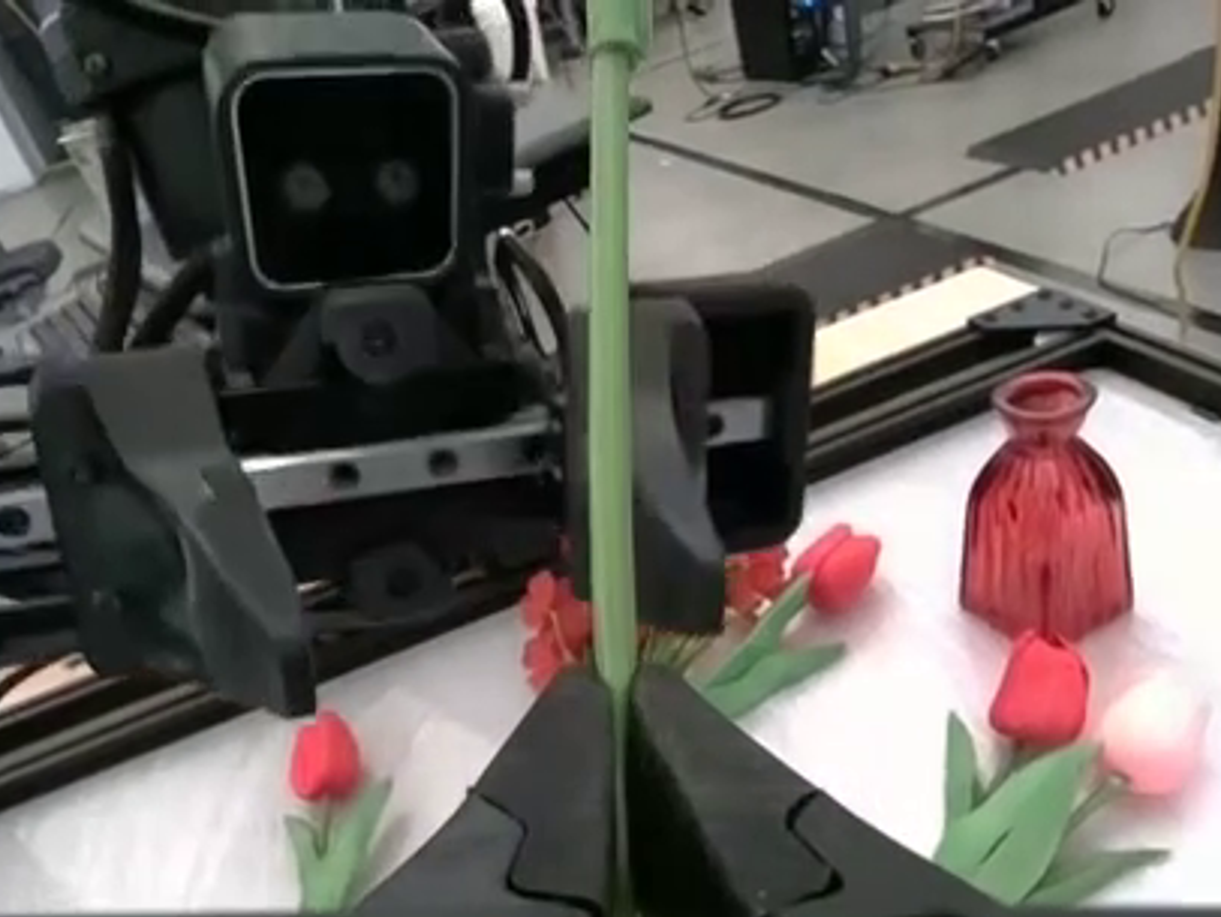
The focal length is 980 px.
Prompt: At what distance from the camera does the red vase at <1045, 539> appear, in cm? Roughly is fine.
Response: Approximately 40cm

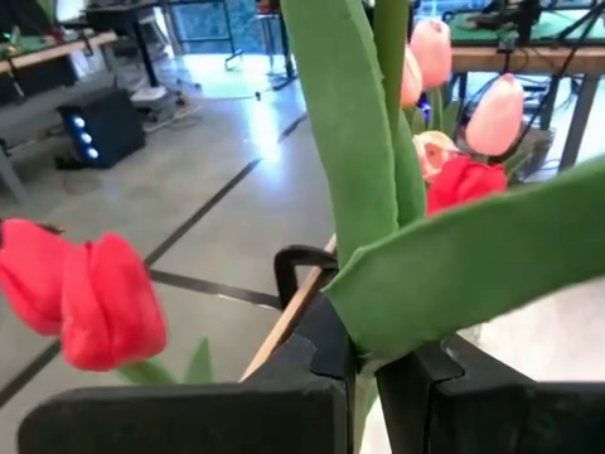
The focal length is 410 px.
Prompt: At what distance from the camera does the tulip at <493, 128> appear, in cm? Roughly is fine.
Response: Approximately 25cm

